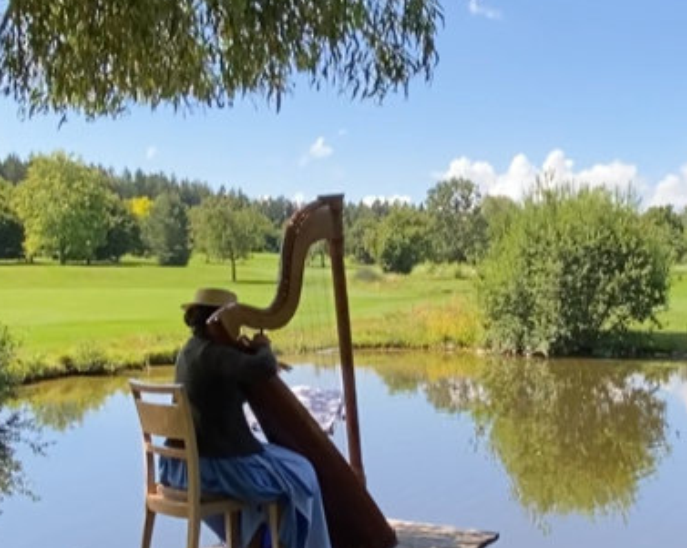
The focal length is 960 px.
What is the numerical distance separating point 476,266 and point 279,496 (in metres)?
14.5

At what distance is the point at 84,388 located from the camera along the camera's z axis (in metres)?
13.7

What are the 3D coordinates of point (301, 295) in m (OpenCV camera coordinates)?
(-0.16, 0.09, 3.84)

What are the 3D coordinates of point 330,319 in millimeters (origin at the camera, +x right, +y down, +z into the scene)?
(-53, 201, 4281)

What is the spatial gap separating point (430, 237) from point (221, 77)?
89.4ft

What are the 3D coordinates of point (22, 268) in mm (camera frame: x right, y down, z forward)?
(-10366, -194, 32500)

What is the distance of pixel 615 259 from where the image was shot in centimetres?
1632

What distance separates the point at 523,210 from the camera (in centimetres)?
1700

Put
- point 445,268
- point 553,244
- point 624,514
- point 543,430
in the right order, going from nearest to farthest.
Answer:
point 624,514
point 543,430
point 553,244
point 445,268

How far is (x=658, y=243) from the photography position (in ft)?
54.7

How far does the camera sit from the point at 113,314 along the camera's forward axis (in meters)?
21.2

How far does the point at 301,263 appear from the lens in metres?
3.75

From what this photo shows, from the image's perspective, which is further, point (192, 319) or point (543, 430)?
point (543, 430)

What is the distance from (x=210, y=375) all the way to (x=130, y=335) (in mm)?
13744

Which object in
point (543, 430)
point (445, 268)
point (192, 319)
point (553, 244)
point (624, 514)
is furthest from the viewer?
point (445, 268)

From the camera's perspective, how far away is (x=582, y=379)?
46.0 ft

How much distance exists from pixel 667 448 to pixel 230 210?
9.81 metres

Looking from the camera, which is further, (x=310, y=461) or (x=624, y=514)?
(x=624, y=514)

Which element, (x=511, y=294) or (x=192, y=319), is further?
(x=511, y=294)

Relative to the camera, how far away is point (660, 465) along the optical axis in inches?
331

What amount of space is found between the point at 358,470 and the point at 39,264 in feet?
103

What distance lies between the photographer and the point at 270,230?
174 inches

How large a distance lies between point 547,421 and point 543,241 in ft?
21.2
